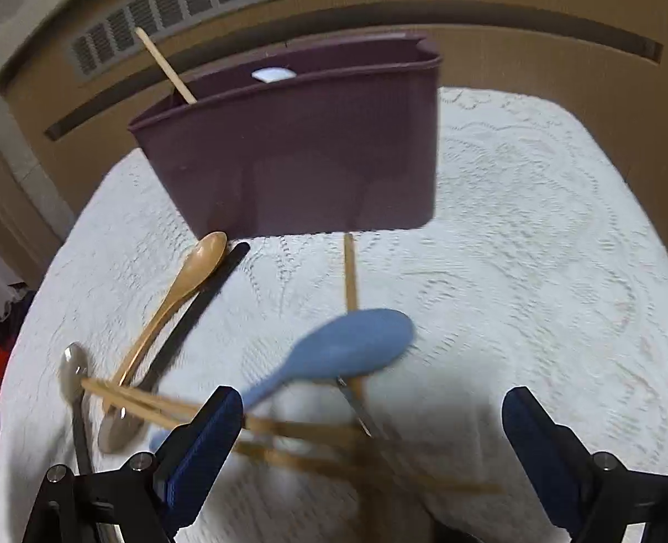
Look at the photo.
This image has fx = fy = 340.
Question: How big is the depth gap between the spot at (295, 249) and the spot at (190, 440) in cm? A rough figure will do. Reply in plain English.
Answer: The range offset of the spot at (295, 249) beyond the spot at (190, 440) is 14 cm.

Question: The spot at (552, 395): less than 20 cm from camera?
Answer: Yes

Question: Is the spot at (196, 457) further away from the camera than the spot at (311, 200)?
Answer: No

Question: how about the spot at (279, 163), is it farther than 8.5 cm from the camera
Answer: Yes

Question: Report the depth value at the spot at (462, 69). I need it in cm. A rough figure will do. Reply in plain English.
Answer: The distance between the lens and the spot at (462, 69) is 30 cm.

